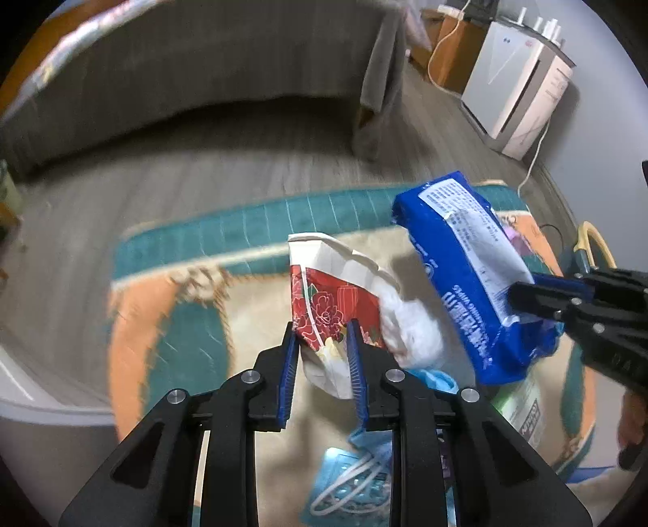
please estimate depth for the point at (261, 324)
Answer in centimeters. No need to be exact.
17
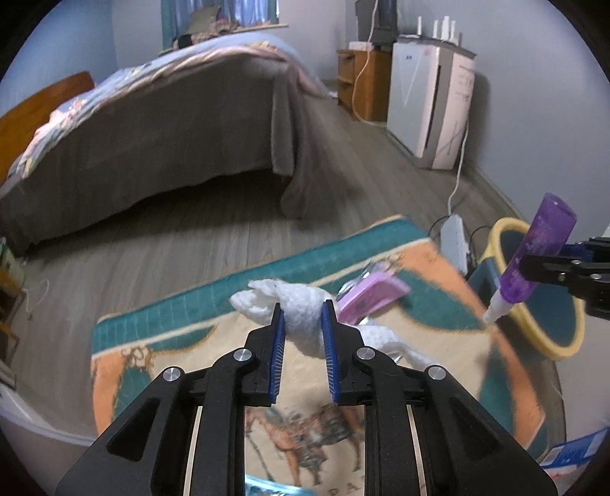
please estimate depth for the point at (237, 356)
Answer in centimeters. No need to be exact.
7
